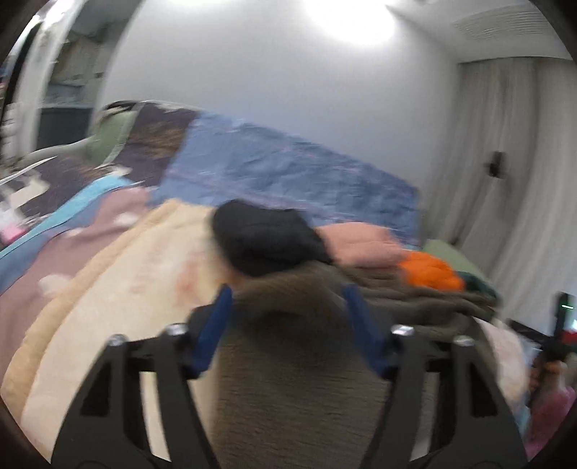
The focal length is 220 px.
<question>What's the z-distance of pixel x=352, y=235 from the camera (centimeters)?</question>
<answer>58</answer>
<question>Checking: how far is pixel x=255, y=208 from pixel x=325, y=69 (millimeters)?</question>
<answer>1209</answer>
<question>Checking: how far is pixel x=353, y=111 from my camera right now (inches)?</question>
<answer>51</answer>
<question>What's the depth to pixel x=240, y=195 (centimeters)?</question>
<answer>107</answer>
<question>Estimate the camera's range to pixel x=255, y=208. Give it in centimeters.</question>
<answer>59</answer>
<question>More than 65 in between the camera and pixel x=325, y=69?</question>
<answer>Nope</answer>
